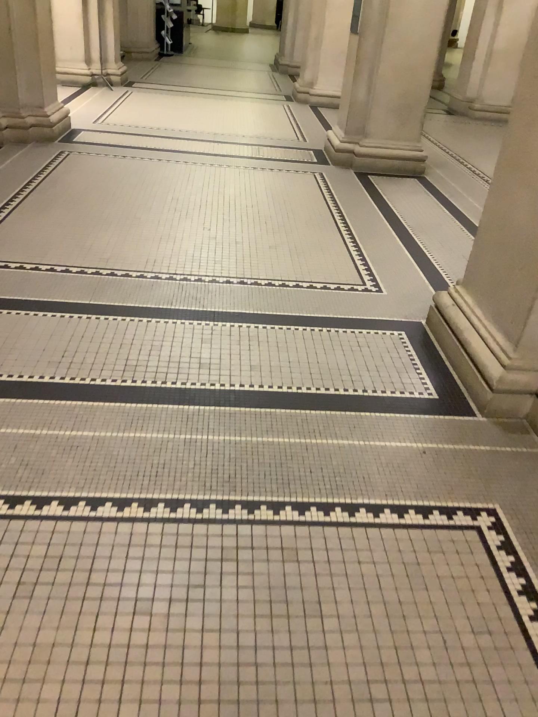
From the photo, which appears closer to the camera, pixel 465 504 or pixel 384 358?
pixel 465 504

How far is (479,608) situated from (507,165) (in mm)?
1793

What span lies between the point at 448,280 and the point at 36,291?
7.95 ft

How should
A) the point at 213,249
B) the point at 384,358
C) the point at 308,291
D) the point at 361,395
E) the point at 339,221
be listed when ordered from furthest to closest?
the point at 339,221 > the point at 213,249 > the point at 308,291 > the point at 384,358 > the point at 361,395

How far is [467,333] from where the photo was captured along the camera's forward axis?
2639mm

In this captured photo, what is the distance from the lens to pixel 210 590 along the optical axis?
1.61m

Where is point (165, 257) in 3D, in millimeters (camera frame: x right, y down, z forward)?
(-612, -555, 3551)

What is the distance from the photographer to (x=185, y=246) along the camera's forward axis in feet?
12.2

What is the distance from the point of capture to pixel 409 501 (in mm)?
1970

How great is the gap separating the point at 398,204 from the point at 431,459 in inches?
126

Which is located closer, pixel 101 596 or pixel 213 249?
pixel 101 596

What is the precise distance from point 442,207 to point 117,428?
369cm

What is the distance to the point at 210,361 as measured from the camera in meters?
2.59

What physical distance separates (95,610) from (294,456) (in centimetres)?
85

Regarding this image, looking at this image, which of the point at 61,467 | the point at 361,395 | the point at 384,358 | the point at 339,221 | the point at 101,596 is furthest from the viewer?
the point at 339,221

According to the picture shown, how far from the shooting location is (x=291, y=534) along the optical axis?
1807 mm

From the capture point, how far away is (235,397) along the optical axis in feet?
7.78

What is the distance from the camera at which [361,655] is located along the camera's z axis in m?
1.48

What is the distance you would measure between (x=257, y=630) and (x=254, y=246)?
2704 millimetres

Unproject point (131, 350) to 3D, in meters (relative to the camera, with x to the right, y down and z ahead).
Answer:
(-0.60, 0.00, 2.61)

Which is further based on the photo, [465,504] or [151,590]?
[465,504]

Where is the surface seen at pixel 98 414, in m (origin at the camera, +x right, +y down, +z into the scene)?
(-0.63, 0.24, 2.21)

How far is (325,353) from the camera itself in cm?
275
